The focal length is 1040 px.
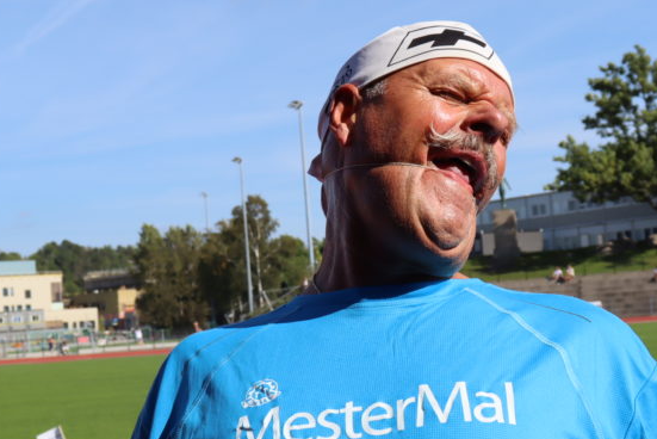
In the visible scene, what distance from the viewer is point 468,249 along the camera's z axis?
6.11ft

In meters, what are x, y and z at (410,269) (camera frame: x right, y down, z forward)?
(0.14, 0.09, 1.82)

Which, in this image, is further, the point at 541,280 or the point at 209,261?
the point at 209,261

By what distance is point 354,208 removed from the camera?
190cm

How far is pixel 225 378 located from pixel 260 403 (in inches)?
4.0

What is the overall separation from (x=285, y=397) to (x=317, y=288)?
1.60ft

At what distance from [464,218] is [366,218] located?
175 mm

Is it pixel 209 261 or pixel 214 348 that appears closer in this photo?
pixel 214 348

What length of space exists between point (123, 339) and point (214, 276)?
8.75 metres

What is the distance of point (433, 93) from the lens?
186 cm

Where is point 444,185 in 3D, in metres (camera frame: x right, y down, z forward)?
(0.20, -0.06, 1.81)

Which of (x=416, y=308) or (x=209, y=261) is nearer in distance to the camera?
(x=416, y=308)

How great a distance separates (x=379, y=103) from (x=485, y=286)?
0.38 m

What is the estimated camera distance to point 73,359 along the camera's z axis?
53276 mm

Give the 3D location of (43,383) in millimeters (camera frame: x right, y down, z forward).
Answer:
(-9497, 5466, 34510)

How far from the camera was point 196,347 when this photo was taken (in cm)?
183

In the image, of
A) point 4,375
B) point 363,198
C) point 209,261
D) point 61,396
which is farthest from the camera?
point 209,261

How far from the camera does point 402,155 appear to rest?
183 centimetres

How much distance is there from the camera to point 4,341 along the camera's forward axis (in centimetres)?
6422

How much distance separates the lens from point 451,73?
1.86 meters

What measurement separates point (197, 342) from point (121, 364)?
43.4 metres

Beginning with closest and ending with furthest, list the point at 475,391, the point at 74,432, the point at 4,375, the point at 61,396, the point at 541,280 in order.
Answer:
the point at 475,391 → the point at 74,432 → the point at 61,396 → the point at 4,375 → the point at 541,280

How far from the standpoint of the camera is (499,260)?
76548mm
